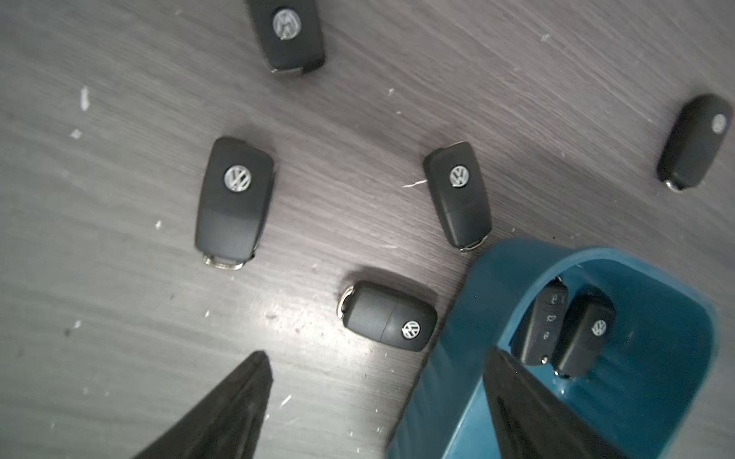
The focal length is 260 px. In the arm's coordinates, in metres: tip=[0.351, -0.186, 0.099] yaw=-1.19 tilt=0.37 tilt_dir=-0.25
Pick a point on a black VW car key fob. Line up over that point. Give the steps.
Black VW car key fob: pixel (450, 165)
Where the gripper would land: (345, 278)
Offset right in the image ≈ 0.065 m
Offset up in the image ≈ 0.071 m
Image right, in the arm's axes = (cos(yaw), sin(yaw)) = (cos(-1.19), sin(-1.19)) = (0.372, -0.928)
Image up, in the arm's axes = (-sin(yaw), cos(yaw)) = (0.928, 0.372)
Move = offset right × image right + offset up × image up = 0.065 × (0.372, -0.928) + 0.071 × (0.928, 0.372) = (0.090, -0.034) m
Target = tip + move = (0.351, -0.186) + (0.090, -0.034) = (0.441, -0.220) m
Length of the move = √(0.090² + (-0.034)²) = 0.096 m
Lined up to begin with (within 0.02 m)? 0.096 ≥ 0.02, so no
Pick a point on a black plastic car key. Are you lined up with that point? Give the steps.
Black plastic car key: pixel (675, 166)
Where the gripper would land: (345, 278)
Offset right in the image ≈ 0.261 m
Offset up in the image ≈ 0.071 m
Image right, in the arm's axes = (cos(yaw), sin(yaw)) = (cos(-1.19), sin(-1.19)) = (0.372, -0.928)
Image up, in the arm's axes = (-sin(yaw), cos(yaw)) = (0.928, 0.372)
Move = offset right × image right + offset up × image up = 0.261 × (0.372, -0.928) + 0.071 × (0.928, 0.372) = (0.163, -0.216) m
Target = tip + move = (0.351, -0.186) + (0.163, -0.216) = (0.514, -0.402) m
Length of the move = √(0.163² + (-0.216)²) = 0.271 m
Lined up (within 0.02 m)? 0.271 ≥ 0.02, so no
